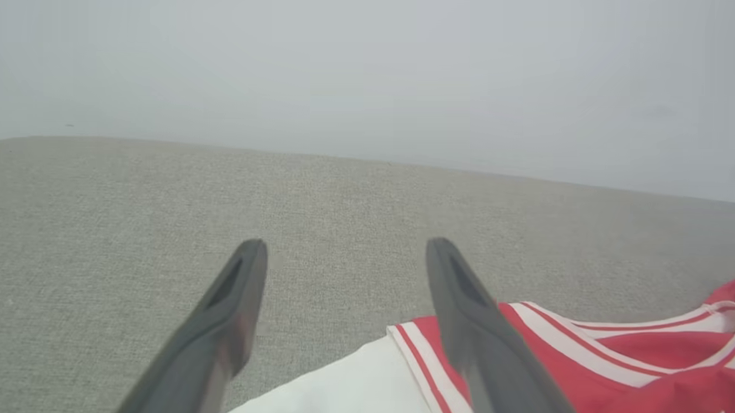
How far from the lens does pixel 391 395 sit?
0.690 feet

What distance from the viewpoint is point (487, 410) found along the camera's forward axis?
67mm

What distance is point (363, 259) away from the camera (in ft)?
1.02

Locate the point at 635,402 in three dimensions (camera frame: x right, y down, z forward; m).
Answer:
(0.132, 0.097, 0.194)

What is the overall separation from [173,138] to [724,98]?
87.0cm

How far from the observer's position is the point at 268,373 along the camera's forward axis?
21.9cm

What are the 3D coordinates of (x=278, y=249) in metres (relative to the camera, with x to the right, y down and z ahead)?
(-0.067, 0.032, 0.305)

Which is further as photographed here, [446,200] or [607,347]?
[446,200]

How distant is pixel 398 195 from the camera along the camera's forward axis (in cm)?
40.7

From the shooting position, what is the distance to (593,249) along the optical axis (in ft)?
1.21

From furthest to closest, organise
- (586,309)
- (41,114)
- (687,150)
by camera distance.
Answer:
1. (687,150)
2. (41,114)
3. (586,309)

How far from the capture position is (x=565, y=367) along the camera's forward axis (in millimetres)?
225

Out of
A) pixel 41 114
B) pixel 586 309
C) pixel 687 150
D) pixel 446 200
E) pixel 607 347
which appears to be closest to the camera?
pixel 607 347

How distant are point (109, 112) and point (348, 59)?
359mm

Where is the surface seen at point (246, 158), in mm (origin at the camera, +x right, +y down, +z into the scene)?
(-134, -53, 449)

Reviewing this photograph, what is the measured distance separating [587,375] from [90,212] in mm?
364

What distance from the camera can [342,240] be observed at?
326 mm

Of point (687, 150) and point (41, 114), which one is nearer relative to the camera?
point (41, 114)

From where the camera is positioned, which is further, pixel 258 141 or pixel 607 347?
pixel 258 141

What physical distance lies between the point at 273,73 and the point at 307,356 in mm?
452

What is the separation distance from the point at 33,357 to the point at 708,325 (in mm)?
403

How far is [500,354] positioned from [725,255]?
472 millimetres

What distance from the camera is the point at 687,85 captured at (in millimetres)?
630
